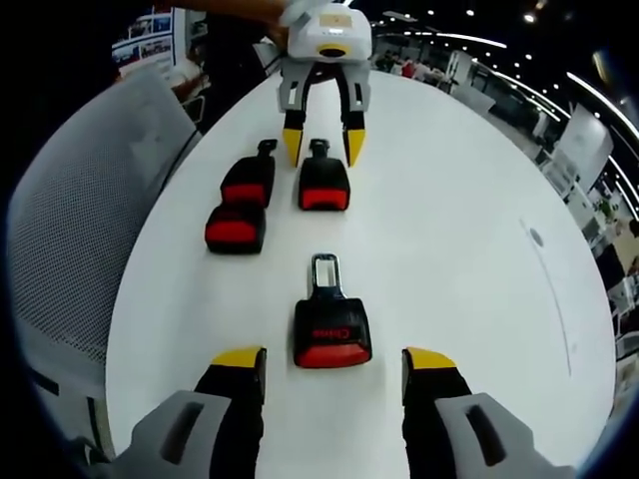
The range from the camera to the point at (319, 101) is 18 in.
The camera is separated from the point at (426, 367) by 3 in.
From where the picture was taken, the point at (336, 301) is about 6 in away.
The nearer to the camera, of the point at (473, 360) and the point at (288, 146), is the point at (473, 360).
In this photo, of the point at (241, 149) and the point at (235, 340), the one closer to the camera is the point at (235, 340).
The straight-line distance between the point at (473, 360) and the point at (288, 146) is 12 in.
